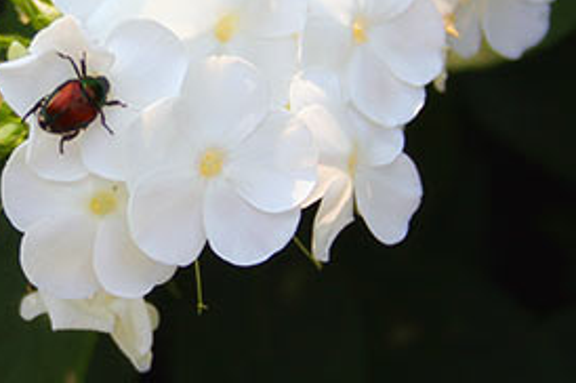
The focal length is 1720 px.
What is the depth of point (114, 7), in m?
0.249
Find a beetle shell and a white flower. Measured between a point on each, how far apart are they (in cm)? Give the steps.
Beetle shell: at (68, 108), depth ≈ 23.2 cm
White flower: at (219, 169), depth ≈ 24.4 cm
Difference across the image ≈ 2.3 cm
Depth difference = 24.4 − 23.2 = 1.2 cm
Distance = √(difference across the image² + depth difference²) = √(2.3² + 1.2²) = 2.6 cm
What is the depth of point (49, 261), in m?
0.245
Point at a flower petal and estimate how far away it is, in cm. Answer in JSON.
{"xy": [244, 226], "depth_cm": 24.2}
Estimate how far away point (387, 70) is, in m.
0.258
